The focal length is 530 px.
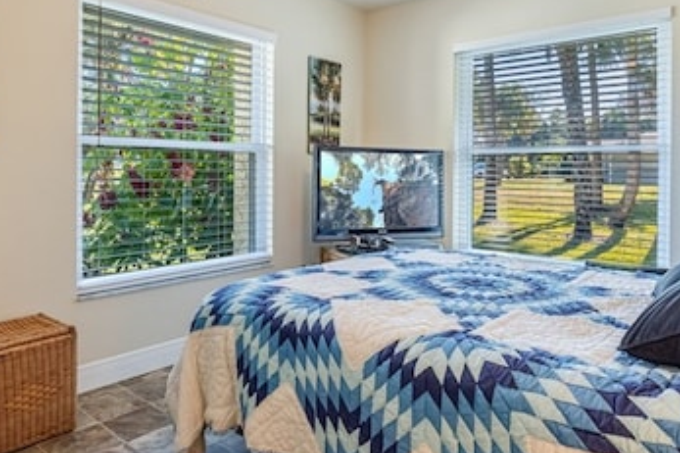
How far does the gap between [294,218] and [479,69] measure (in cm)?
176

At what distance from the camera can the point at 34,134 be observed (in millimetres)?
2496

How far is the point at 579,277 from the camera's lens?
2236 millimetres

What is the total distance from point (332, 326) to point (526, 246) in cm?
252

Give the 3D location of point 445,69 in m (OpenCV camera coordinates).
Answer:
(0.80, -1.20, 3.96)

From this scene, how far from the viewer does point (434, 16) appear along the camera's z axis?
3982 mm

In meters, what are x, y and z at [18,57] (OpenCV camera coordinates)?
(-1.53, -0.80, 2.39)

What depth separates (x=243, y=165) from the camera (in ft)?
11.8

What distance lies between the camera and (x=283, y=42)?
3645 millimetres

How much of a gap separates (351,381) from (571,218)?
2569 mm

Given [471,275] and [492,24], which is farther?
[492,24]

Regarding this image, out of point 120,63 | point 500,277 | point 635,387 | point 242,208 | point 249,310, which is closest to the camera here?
point 635,387

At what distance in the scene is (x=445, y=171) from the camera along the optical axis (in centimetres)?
403

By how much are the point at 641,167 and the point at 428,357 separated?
2.57m

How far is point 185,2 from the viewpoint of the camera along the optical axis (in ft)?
9.95

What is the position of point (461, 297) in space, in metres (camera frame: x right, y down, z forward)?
(0.42, 0.24, 1.90)

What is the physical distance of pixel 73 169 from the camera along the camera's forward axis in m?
2.67

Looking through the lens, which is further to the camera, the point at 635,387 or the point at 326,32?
the point at 326,32

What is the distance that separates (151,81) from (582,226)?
2847 millimetres

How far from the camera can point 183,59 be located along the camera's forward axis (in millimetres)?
3142

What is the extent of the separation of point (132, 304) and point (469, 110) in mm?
2684

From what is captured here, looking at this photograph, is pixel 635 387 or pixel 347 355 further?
pixel 347 355

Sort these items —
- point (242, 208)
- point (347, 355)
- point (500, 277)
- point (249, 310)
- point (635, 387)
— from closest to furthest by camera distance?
1. point (635, 387)
2. point (347, 355)
3. point (249, 310)
4. point (500, 277)
5. point (242, 208)
